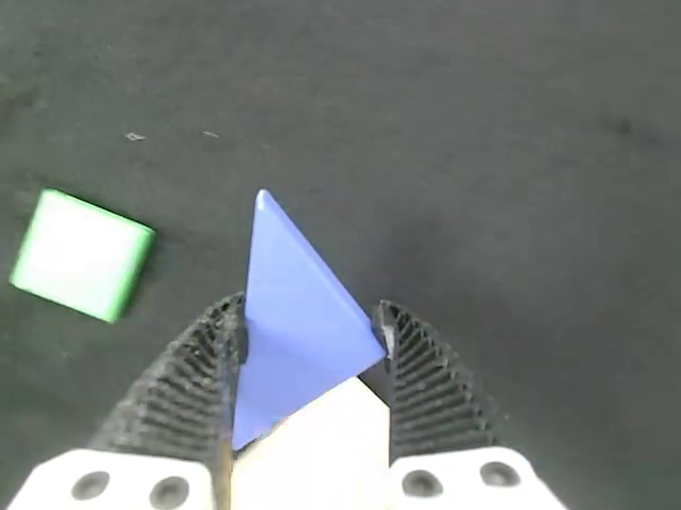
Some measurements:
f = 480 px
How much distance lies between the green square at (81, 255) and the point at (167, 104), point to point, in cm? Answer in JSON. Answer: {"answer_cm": 5.9}
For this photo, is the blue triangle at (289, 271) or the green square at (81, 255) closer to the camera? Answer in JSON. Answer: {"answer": "blue triangle"}
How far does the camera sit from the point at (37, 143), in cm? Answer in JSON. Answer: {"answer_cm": 16.3}
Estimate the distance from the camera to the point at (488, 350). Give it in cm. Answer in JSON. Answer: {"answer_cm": 19.0}
